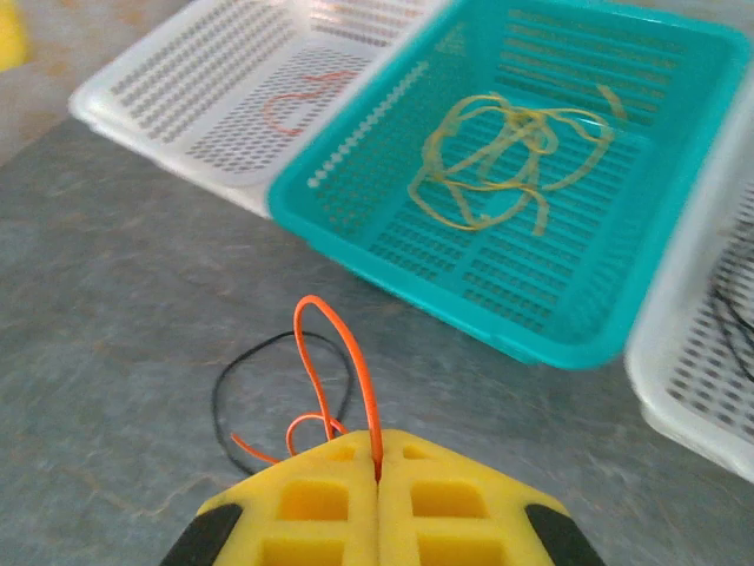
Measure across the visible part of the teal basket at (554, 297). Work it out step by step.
Physical size ≈ 25.8 cm
Opposite edges: (372, 81), (676, 217)
Size in pixels = sqrt((676 - 372)^2 + (217 - 81)^2) = 333 px
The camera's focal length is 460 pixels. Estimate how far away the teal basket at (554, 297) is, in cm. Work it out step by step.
Depth = focal length * physical size / size in pixels = 460 * 25.8 / 333 = 35.6 cm
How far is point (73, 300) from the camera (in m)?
0.45
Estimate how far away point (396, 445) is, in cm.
8.2
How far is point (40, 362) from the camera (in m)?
0.41
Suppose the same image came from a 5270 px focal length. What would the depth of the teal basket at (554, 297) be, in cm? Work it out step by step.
Depth = focal length * physical size / size in pixels = 5270 * 25.8 / 333 = 408.3 cm
